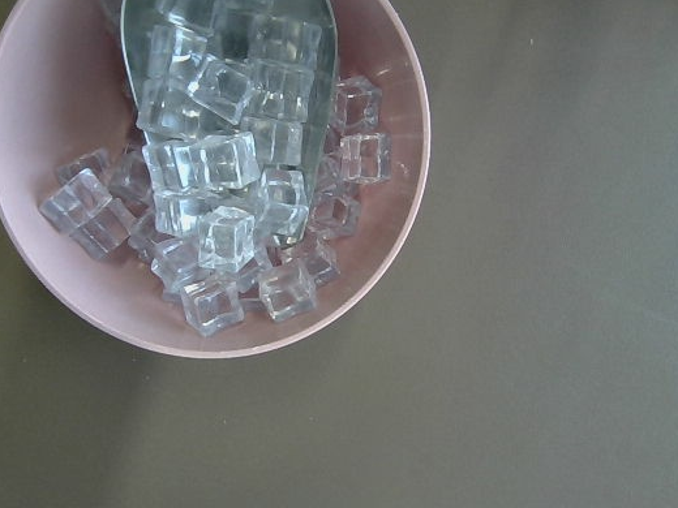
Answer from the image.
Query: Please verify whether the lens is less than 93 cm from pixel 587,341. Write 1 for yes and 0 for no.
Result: 1
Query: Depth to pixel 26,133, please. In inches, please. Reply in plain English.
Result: The range from the camera to pixel 26,133 is 11.2 in.
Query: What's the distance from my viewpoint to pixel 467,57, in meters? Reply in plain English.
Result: The distance from the camera to pixel 467,57 is 0.363 m.
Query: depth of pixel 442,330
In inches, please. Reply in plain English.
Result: Seen from the camera, pixel 442,330 lies at a depth of 15.1 in.
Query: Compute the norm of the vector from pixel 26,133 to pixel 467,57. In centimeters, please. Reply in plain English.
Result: The estimated distance from pixel 467,57 to pixel 26,133 is 24.7 cm.
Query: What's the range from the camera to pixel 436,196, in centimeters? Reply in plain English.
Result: Along the camera's viewing axis, pixel 436,196 is 37.2 cm out.
